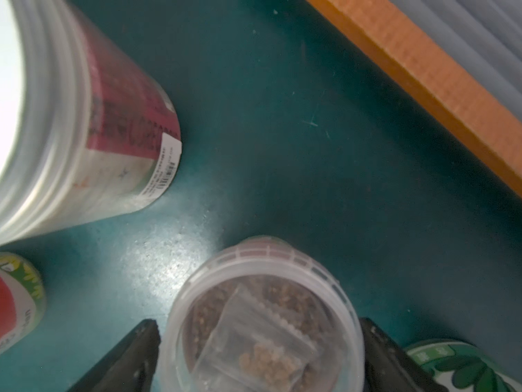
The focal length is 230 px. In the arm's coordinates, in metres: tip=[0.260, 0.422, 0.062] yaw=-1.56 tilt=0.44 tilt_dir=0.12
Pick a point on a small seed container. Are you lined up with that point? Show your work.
Small seed container: pixel (262, 330)
Where the gripper would land: (253, 334)
Error right in the image ≈ 0.004 m
Error up in the image ≈ 0.010 m
Image right, in the arm's axes = (cos(yaw), sin(yaw)) = (cos(-1.56), sin(-1.56)) = (0.011, -1.000)
Image up, in the arm's axes = (-sin(yaw), cos(yaw)) = (1.000, 0.011)
Move = error right × image right + error up × image up = 0.004 × (0.011, -1.000) + 0.010 × (1.000, 0.011) = (0.010, -0.004) m
New position = tip + move = (0.260, 0.422) + (0.010, -0.004) = (0.270, 0.418) m
Length of the move = √(0.010² + (-0.004)²) = 0.011 m
Lined up (within 0.02 m)? 0.011 < 0.02, so yes
